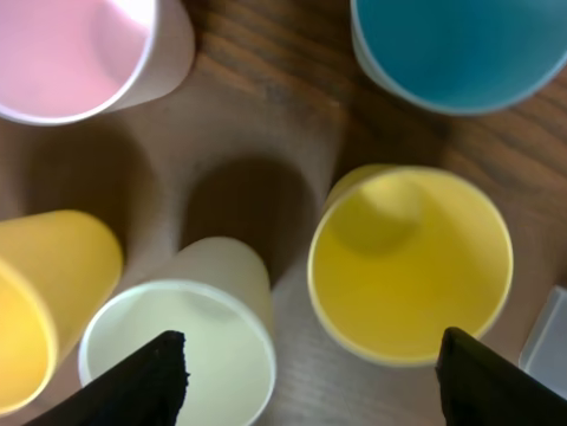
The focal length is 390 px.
- How much distance separates the camera from the spot at pixel (169, 109)?
- 8.4 inches
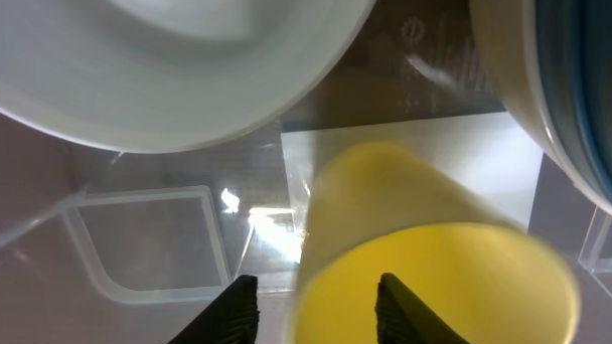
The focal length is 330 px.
- How much distance separates the camera from the spot at pixel (114, 321)?
- 8.1 inches
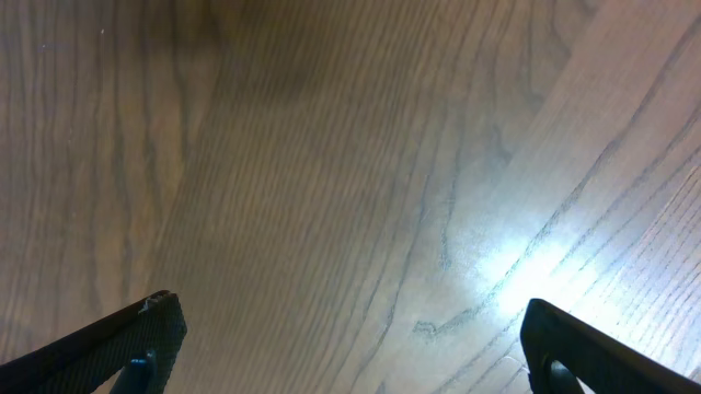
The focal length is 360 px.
- How much distance separates the camera from the spot at pixel (102, 207)?
- 9.2 inches
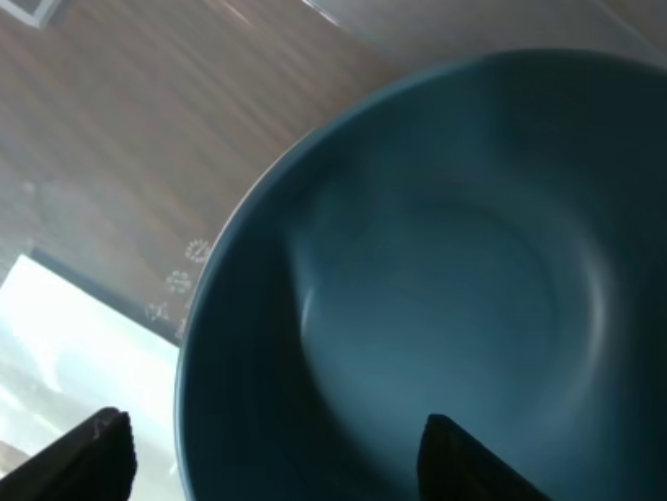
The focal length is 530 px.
- How much distance separates the camera from the spot at pixel (538, 350)?
- 8.2 inches
